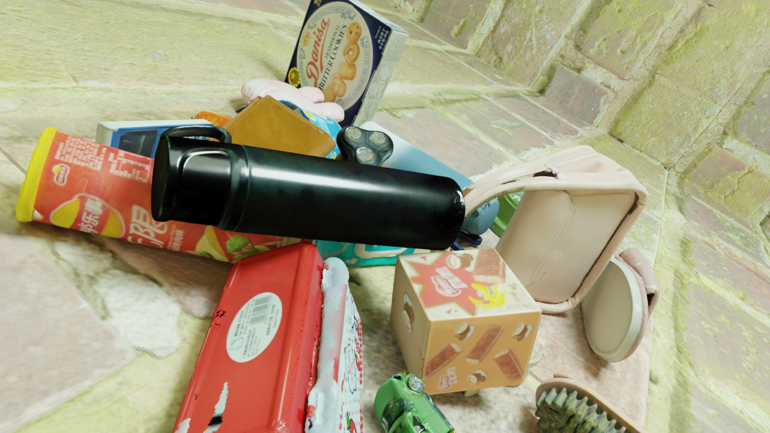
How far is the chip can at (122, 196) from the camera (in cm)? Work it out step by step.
Opposite edges: (22, 185), (300, 241)
Real span across the line of sight ≈ 23.0 cm
Span in the image = sqrt((300 - 22)^2 + (241 - 185)^2) = 284 px
Focal length ≈ 550 px
Depth = focal length * real span / span in the image = 550 * 23.0 / 284 = 44.5 cm
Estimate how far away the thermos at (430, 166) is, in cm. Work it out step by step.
Opposite edges: (361, 125), (491, 224)
Real span across the line of sight ≈ 22.2 cm
Span in the image = sqrt((491 - 361)^2 + (224 - 125)^2) = 163 px
Depth = focal length * real span / span in the image = 550 * 22.2 / 163 = 74.9 cm
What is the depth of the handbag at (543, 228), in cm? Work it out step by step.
Opposite edges: (477, 180), (577, 305)
Real span across the line of sight ≈ 18.0 cm
Span in the image = sqrt((577 - 477)^2 + (305 - 180)^2) = 160 px
Depth = focal length * real span / span in the image = 550 * 18.0 / 160 = 61.9 cm
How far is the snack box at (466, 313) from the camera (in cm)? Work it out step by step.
Opposite edges: (390, 319), (540, 319)
Real span across the line of sight ≈ 12.6 cm
Span in the image = 540 - 390 = 150 px
Depth = focal length * real span / span in the image = 550 * 12.6 / 150 = 46.2 cm
